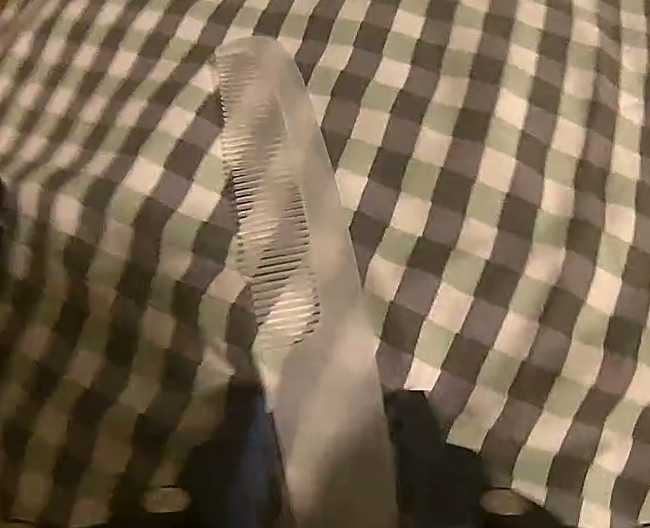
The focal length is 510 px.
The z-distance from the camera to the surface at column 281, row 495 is 4.4 inches.
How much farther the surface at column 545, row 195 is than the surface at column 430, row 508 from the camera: 1.8 inches.
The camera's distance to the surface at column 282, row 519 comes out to 4.3 inches.
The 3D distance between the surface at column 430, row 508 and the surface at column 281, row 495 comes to 1.8 inches.
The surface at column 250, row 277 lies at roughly 5.1 inches from the camera.
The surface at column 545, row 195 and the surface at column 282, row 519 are 4.1 inches apart.
